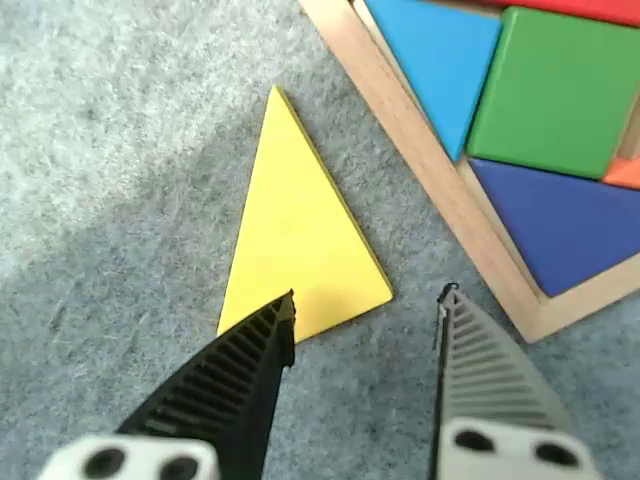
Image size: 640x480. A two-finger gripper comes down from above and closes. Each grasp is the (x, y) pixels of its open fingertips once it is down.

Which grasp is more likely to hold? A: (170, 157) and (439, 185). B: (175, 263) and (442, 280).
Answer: B

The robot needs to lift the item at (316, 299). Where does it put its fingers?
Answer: [[200, 232], [429, 282]]

